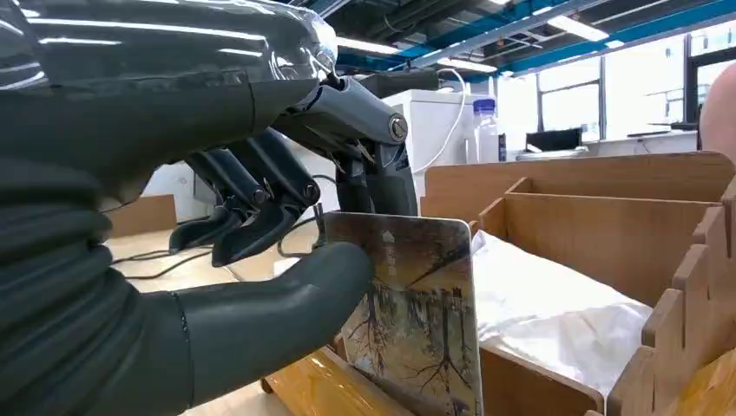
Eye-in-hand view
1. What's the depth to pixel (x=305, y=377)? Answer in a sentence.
Pixel (x=305, y=377) sits 18.2 centimeters from the camera.
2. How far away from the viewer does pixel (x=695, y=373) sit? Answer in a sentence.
From where the picture was taken, pixel (x=695, y=373) is about 12.8 centimeters away.
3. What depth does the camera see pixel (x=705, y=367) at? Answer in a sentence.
Pixel (x=705, y=367) appears at a camera distance of 13.1 centimeters.
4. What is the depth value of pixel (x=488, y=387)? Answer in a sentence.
In this image, the depth of pixel (x=488, y=387) is roughly 12.2 centimeters.
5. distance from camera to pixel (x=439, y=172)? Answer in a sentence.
Measured from the camera, pixel (x=439, y=172) is 29.5 centimeters away.
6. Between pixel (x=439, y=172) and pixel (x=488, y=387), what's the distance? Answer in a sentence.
Going straight from pixel (x=439, y=172) to pixel (x=488, y=387) covers 19.5 centimeters.
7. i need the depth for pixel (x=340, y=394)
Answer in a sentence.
The z-distance from the camera to pixel (x=340, y=394) is 15.3 centimeters.
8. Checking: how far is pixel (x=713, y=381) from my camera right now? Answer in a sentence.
From where the picture was taken, pixel (x=713, y=381) is about 12.7 centimeters away.
